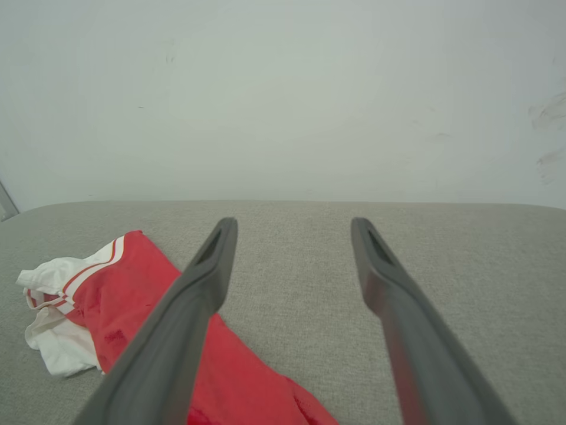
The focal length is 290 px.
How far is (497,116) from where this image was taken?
51.3 cm

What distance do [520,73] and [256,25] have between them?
48.1 cm

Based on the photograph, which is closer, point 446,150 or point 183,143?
point 446,150

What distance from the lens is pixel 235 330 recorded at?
277 millimetres

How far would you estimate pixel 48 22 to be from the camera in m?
0.601

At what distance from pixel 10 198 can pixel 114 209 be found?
638 mm

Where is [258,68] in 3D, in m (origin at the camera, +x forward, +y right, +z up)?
(0.562, -0.049, 0.285)

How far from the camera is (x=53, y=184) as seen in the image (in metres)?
0.830

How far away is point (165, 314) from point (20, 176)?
108.8 cm

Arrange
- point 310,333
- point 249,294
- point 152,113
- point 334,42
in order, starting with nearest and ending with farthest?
point 310,333, point 249,294, point 334,42, point 152,113

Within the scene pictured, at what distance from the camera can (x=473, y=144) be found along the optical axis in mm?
546

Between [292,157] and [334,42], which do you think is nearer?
[334,42]

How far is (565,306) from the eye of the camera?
261 millimetres

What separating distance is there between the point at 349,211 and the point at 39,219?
1.958ft

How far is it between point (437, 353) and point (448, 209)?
43.8cm

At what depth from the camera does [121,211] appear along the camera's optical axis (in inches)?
21.62

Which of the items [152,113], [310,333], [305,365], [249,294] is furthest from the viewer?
[152,113]

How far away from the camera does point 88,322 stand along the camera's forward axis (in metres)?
0.267

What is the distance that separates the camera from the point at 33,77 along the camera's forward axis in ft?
2.208

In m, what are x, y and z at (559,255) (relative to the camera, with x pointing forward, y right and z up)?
(0.322, 0.329, -0.052)

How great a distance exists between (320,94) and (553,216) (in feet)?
1.433

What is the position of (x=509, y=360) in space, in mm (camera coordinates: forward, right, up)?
(225, 186, -122)

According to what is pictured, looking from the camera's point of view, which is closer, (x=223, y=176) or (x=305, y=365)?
(x=305, y=365)
